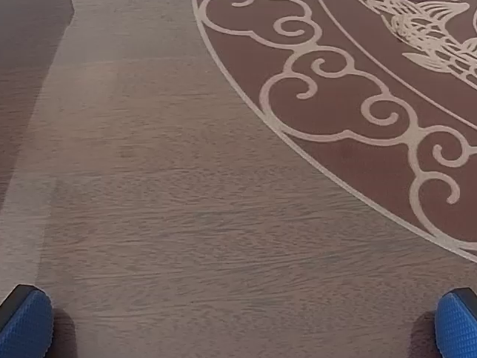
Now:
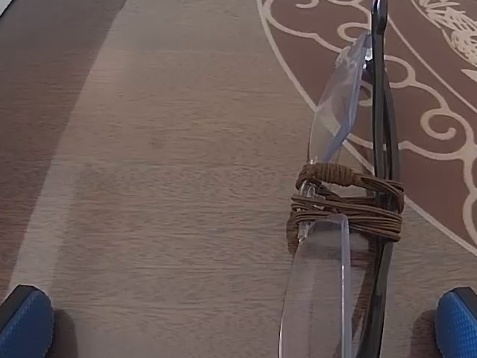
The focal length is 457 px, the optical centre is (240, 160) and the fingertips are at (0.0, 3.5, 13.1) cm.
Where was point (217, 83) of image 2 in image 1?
[154, 89]
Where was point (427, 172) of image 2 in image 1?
[369, 159]
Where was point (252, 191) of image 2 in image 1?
[193, 193]
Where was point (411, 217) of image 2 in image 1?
[354, 205]
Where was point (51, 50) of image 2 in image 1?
out of view
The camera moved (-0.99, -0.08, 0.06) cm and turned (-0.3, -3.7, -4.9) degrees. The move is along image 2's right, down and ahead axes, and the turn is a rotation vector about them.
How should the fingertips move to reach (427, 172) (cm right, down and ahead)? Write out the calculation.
In image 1: (369, 159)
Lens distortion: too large to triangulate
Estimated depth ≈ 13.9 cm
Right of the camera ≈ 6.0 cm
Down from the camera ≈ 0.4 cm
From the fingertips = (right, down, depth) − fingertips = (6.0, 0.4, 13.9) − (0.0, 3.5, 13.1) = (6.0, -3.1, 0.8) cm
Would the fingertips close on that exact spot? no
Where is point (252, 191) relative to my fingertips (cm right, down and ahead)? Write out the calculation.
In image 1: (193, 193)
Lens distortion: small
With the camera's turn undone = (193, 193) rotated by (0.3, 3.7, 4.9) degrees = (220, 188)
Disparity in x = 220 − 252 = -32 px
Pixels from centre = 220 − 240 = -20 px
Depth = (focal length × move right − pixels from centre × move ahead) / disparity = (457 × (-0.99) − (-20) × 0.06) / (-32) = (-452.43 − (-1.2)) / (-32) = -451.23 / (-32) = 14.1 cm
Right of the camera = (x − centre x) × depth / focal length = (252 − 240) × 14.1 / 457 = 0.4 cm
Down from the camera = (y − centre y) × depth / focal length = (191 − 160) × 14.1 / 457 = 1.0 cm
From the fingertips = (right, down, depth) − fingertips = (0.4, 1.0, 14.1) − (0.0, 3.5, 13.1) = (0.4, -2.5, 1.0) cm
Would the fingertips close on that exact spot? no
